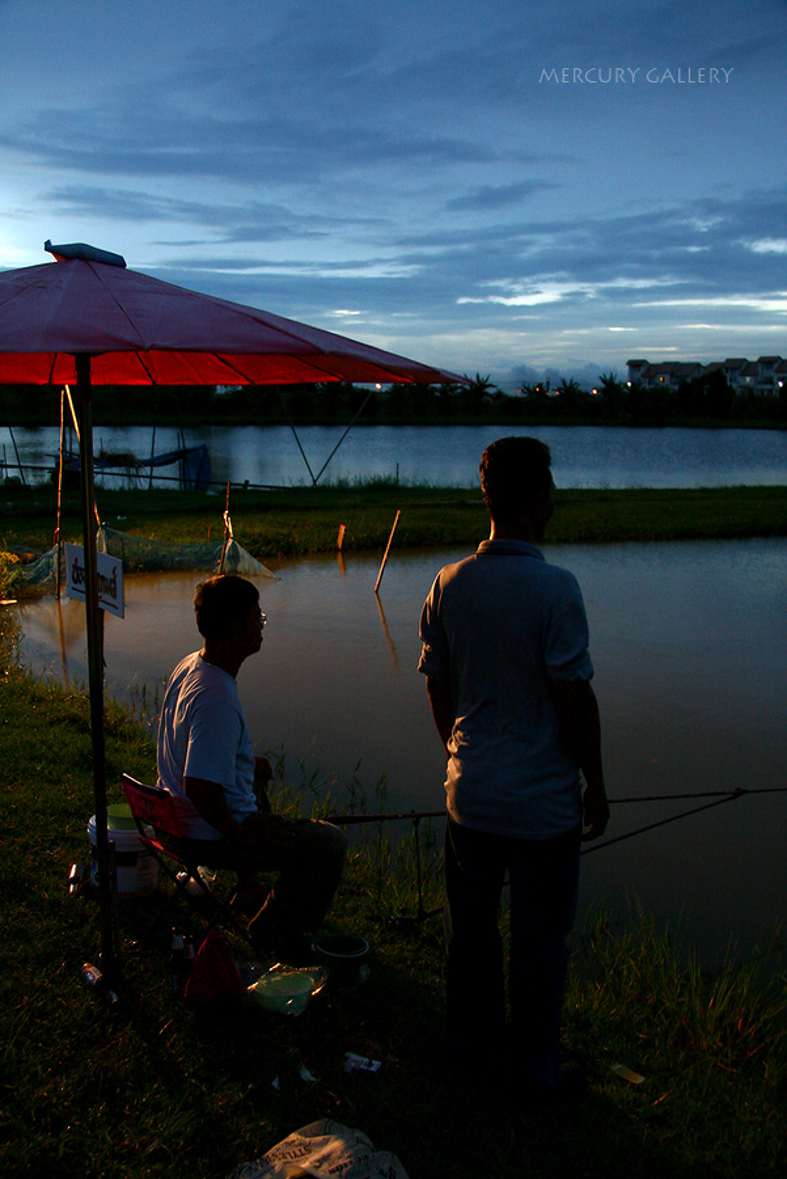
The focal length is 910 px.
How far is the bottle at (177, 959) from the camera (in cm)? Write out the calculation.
Edges: (177, 930), (179, 997)
Real size ≈ 22.2 cm
Apparent size = √((179 − 177)² + (997 − 930)²) = 67 px
Depth = focal length × real size ÷ apparent size = 910 × 22.2 ÷ 67 = 301.5 cm
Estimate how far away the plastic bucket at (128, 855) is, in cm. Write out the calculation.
Edges: (122, 804), (122, 895)
Real size ≈ 36.1 cm
Apparent size = 895 − 804 = 91 px
Depth = focal length × real size ÷ apparent size = 910 × 36.1 ÷ 91 = 361.0 cm
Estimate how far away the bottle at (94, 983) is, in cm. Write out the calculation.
Edges: (84, 963), (112, 1004)
Real size ≈ 16.4 cm
Apparent size = √((112 − 84)² + (1004 − 963)²) = 50 px
Depth = focal length × real size ÷ apparent size = 910 × 16.4 ÷ 50 = 298.5 cm
